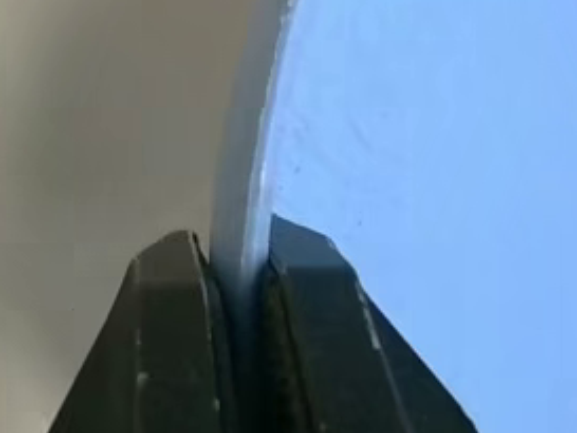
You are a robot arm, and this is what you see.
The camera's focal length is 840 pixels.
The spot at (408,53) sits 12.9 centimetres from the camera.
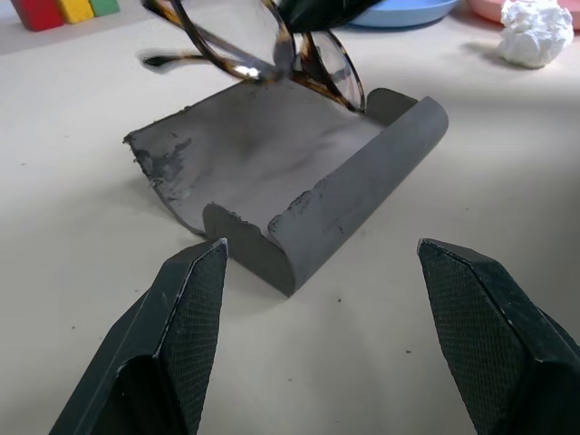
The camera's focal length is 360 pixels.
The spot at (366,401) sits 12.4 centimetres from the camera.
